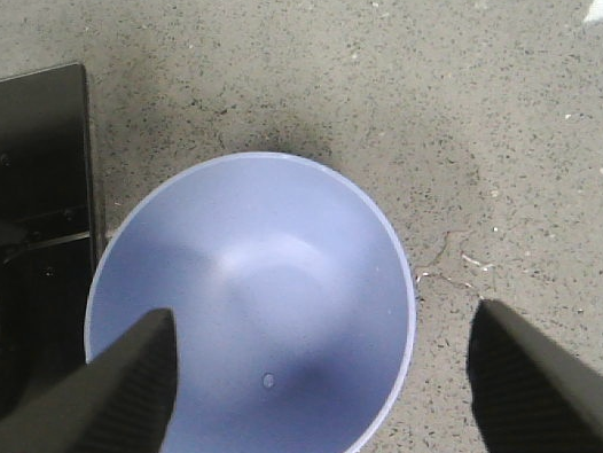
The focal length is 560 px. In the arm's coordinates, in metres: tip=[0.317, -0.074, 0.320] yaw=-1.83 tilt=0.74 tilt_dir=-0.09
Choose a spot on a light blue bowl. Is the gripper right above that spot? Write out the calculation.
Light blue bowl: pixel (255, 296)
Where the gripper would land: (381, 379)
Gap right in the image: about -0.071 m
Gap up in the image: about 0.048 m
Image right, in the arm's axes = (cos(yaw), sin(yaw)) = (cos(-1.83), sin(-1.83)) = (-0.256, -0.967)
Image up, in the arm's axes = (-sin(yaw), cos(yaw)) = (0.967, -0.256)
Move = gap right * image right + gap up * image up = -0.071 * (-0.256, -0.967) + 0.048 * (0.967, -0.256) = (0.065, 0.056) m
Target = tip + move = (0.317, -0.074) + (0.065, 0.056) = (0.382, -0.018) m
Distance to move = sqrt(0.065^2 + 0.056^2) = 0.086 m
Lined up (within 0.02 m)? 0.086 >= 0.02, so no
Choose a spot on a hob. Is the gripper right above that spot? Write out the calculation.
Hob: pixel (26, 158)
Where the gripper would land: (381, 379)
Gap right in the image: about -0.224 m
Gap up in the image: about 0.146 m
Image right, in the arm's axes = (cos(yaw), sin(yaw)) = (cos(-1.83), sin(-1.83)) = (-0.256, -0.967)
Image up, in the arm's axes = (-sin(yaw), cos(yaw)) = (0.967, -0.256)
Move = gap right * image right + gap up * image up = -0.224 * (-0.256, -0.967) + 0.146 * (0.967, -0.256) = (0.199, 0.179) m
Target = tip + move = (0.317, -0.074) + (0.199, 0.179) = (0.516, 0.105) m
Distance to move = sqrt(0.199^2 + 0.179^2) = 0.268 m
Lined up (within 0.02 m)? 0.268 >= 0.02, so no
